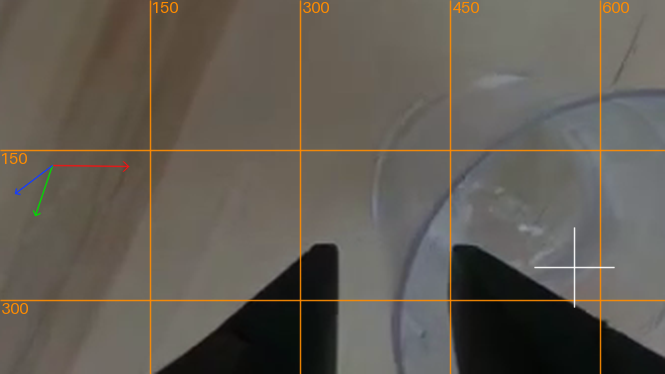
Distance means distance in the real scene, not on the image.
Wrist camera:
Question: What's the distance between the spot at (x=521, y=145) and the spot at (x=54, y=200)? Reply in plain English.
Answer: Straight-line distance, the spot at (x=521, y=145) to the spot at (x=54, y=200): 12.4 cm.

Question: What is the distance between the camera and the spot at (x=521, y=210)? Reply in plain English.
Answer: Measured from the camera, the spot at (x=521, y=210) is 16.9 cm away.

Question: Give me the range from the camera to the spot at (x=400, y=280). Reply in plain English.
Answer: The camera is separated from the spot at (x=400, y=280) by 17.3 cm.

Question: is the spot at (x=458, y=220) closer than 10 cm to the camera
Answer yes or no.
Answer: no

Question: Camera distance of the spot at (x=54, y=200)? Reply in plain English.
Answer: The z-distance from the camera to the spot at (x=54, y=200) is 16.9 cm.

